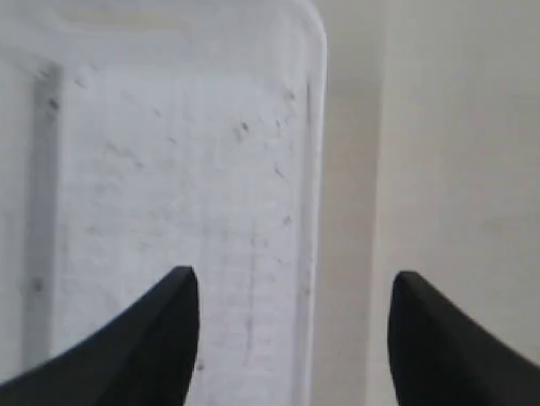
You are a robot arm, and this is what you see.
How far is pixel (81,95) to the basket at pixel (176,154) in centimetres? Leave out the unit.
5.4
Taking depth into account, what's the distance between pixel (149,316) and pixel (216,13) in centimetres? Leave out the unit.
18.3
Could you estimate how far the basket at pixel (176,154) is from the camera in centimetres? Leave out the unit.
24.9
In the actual world, pixel (288,181) is how far from pixel (306,246) in centimetres? Leave out the unit.
3.1
What's the depth of pixel (465,247) in this frame in centimetres? Leave out the unit.
24.2
Distance of pixel (27,327) from the lens in centimetres? Leave out the unit.
26.0
